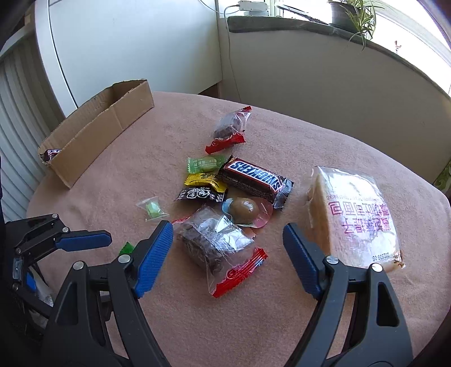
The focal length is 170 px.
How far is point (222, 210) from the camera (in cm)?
15.2
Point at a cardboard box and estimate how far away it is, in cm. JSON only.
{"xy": [82, 137], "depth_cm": 19.5}
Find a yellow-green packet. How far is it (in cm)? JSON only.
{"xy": [194, 179], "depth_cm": 18.4}
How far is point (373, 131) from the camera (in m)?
0.465
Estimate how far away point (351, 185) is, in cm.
12.6
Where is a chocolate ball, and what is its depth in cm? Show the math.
Location: (243, 209)
Edges: (228, 210), (259, 210)
Size in pixels = 259 - 228 = 31 px
True size ≈ 2.7 cm
Distance = focal length · true size / size in pixels = 170 · 2.7 / 31 = 14.8 cm
